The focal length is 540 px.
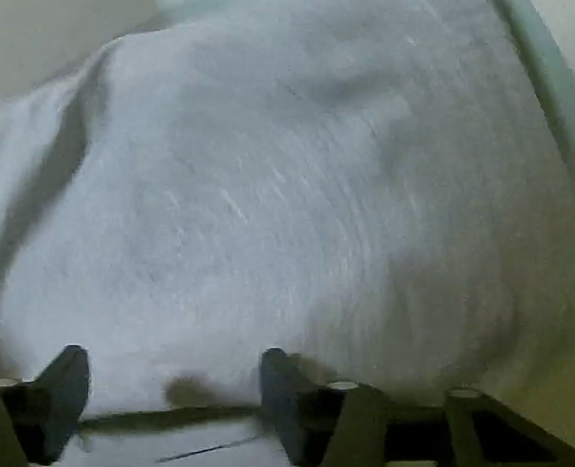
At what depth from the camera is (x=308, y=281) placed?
8.61 inches

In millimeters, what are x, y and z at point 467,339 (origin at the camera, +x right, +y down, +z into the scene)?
(68, 39, 194)

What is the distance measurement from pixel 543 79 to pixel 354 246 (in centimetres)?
10.7

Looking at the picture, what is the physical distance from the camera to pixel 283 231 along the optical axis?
22.6 centimetres

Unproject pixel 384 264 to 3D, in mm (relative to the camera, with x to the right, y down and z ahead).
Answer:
(38, 12, 210)

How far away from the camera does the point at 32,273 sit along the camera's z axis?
0.878 ft

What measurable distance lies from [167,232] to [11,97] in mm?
171

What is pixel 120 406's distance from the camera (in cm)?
22.9

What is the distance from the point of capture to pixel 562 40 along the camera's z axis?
20.6 centimetres

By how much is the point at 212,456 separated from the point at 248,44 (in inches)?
7.22

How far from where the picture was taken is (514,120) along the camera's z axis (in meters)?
0.205

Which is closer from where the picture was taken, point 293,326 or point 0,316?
point 293,326

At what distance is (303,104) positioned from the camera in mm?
233

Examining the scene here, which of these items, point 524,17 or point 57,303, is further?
point 57,303

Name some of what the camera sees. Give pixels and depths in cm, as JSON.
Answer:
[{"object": "grey fabric", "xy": [267, 184], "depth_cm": 23.3}]

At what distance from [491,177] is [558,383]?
81 mm

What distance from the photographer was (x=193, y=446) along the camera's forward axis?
0.718 ft

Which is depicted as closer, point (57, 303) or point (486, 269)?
point (486, 269)
